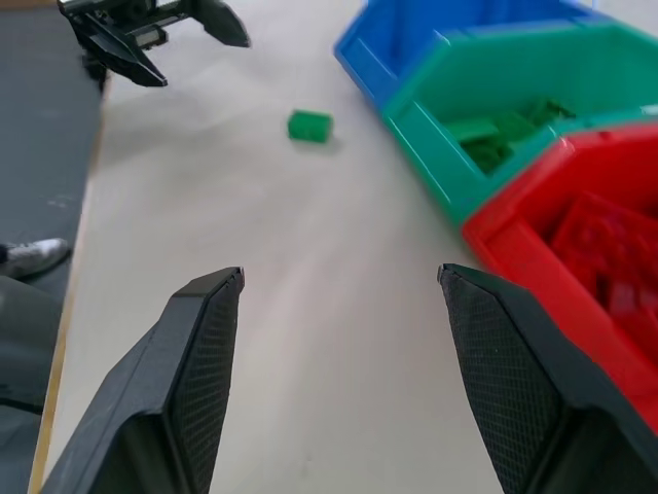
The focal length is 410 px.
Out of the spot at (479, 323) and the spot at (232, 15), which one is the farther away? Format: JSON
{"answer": "spot at (232, 15)"}

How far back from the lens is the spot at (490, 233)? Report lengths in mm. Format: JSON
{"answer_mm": 202}

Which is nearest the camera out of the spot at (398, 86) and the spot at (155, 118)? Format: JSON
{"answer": "spot at (398, 86)"}

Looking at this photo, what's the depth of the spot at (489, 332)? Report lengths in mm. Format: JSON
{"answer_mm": 77}

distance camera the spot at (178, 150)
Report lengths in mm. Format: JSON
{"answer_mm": 309}

